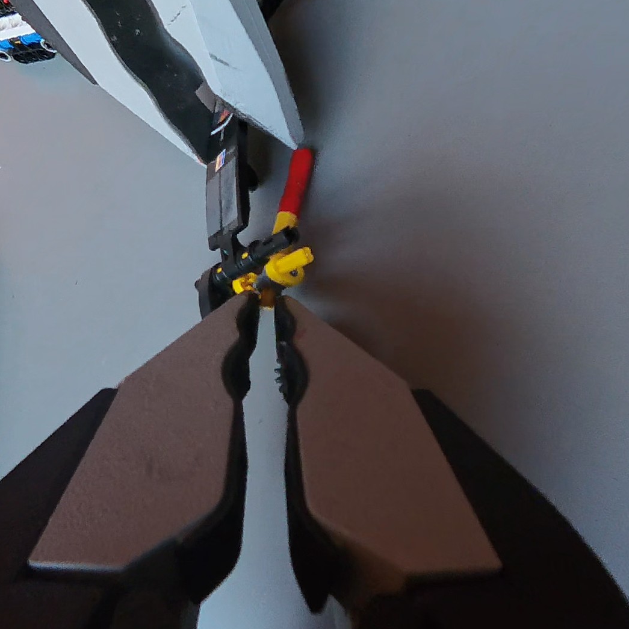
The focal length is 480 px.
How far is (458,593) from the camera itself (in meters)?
0.062

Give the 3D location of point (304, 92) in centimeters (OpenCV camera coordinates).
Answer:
(-0.5, -7.7, 17.6)

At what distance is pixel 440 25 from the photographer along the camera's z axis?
0.165 m

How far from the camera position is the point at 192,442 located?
0.081 m

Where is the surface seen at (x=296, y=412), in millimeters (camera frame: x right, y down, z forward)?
(-4, 19, 92)

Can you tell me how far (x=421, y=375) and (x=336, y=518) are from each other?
7.9 cm

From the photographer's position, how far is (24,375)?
0.631 feet

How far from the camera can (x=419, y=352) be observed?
0.145 meters

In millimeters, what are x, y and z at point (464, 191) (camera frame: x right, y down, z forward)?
(43, -36, 151)

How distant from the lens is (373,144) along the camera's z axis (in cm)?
16.3

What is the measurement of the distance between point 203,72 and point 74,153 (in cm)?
10.7

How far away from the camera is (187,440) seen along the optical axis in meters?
0.081

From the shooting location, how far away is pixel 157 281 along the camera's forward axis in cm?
18.0

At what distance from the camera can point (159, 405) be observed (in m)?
0.088
